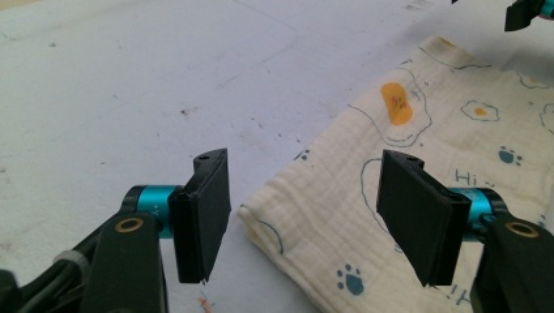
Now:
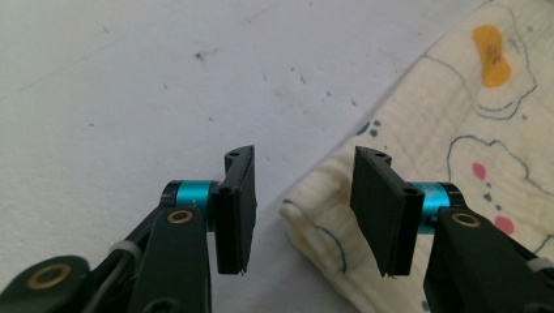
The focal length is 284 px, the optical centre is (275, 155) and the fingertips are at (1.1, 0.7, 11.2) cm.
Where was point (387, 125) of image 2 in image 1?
[314, 152]
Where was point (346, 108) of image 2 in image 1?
[292, 145]
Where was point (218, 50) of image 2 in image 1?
[198, 107]
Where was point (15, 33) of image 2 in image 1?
[48, 101]
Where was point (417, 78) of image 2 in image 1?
[338, 120]
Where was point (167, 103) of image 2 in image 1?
[159, 146]
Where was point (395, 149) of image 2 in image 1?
[320, 167]
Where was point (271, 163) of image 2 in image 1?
[235, 185]
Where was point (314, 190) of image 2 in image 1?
[260, 196]
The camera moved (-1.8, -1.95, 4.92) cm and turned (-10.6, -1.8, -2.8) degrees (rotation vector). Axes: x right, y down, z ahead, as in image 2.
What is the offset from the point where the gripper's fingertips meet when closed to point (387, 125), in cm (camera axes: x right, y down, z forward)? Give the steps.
In image 1: (314, 152)
Lens distortion: small
Corrected for the turn = (314, 152) rotated by (10.6, 1.8, 2.8) degrees = (325, 101)
Shift in x = 325 - 387 = -62 px
Pixels from centre = 325 - 275 = 50 px
Depth = (focal length * move right - pixels from centre * move ahead) / shift = (284 * (-1.8) - 50 * 4.92) / (-62) = (-511.2 - 246) / (-62) = -757.2 / (-62) = 12.2 cm
Right of the camera = (x - centre x) * depth / focal length = (387 - 275) * 12.2 / 284 = 4.8 cm
Down from the camera = (y - centre y) * depth / focal length = (125 - 155) * 12.2 / 284 = -1.3 cm
Offset = (right, down, depth) - fingertips = (4.8, -1.3, 12.2) - (1.1, 0.7, 11.2) = (3.7, -2.0, 1.0) cm
Would the fingertips close on that exact spot? no
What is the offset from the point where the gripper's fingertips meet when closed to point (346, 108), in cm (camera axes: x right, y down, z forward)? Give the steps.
In image 1: (292, 145)
Lens distortion: small
Corrected for the turn = (292, 145) rotated by (10.6, 1.8, 2.8) degrees = (303, 92)
Shift in x = 303 - 346 = -43 px
Pixels from centre = 303 - 275 = 28 px
Depth = (focal length * move right - pixels from centre * move ahead) / shift = (284 * (-1.8) - 28 * 4.92) / (-43) = (-511.2 - 137.76) / (-43) = -648.96 / (-43) = 15.1 cm
Right of the camera = (x - centre x) * depth / focal length = (346 - 275) * 15.1 / 284 = 3.8 cm
Down from the camera = (y - centre y) * depth / focal length = (108 - 155) * 15.1 / 284 = -2.5 cm
Offset = (right, down, depth) - fingertips = (3.8, -2.5, 15.1) - (1.1, 0.7, 11.2) = (2.7, -3.2, 3.9) cm
Would the fingertips close on that exact spot? no
